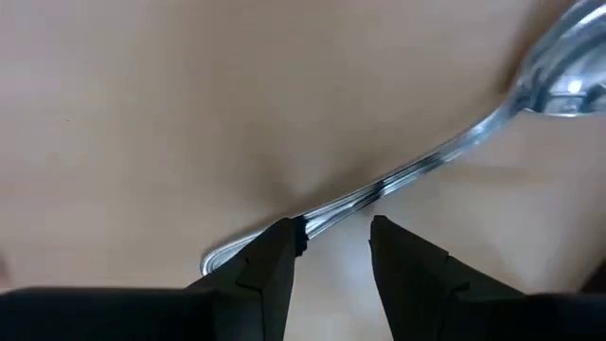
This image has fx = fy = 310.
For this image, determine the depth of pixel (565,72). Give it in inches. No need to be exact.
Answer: About 3 in
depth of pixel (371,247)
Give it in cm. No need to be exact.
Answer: About 10 cm
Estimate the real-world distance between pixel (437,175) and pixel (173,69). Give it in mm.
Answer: About 83 mm
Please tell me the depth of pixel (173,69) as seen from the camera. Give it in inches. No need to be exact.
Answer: About 3 in
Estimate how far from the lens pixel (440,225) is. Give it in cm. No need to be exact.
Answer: About 11 cm
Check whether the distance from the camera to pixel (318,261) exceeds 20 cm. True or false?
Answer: False
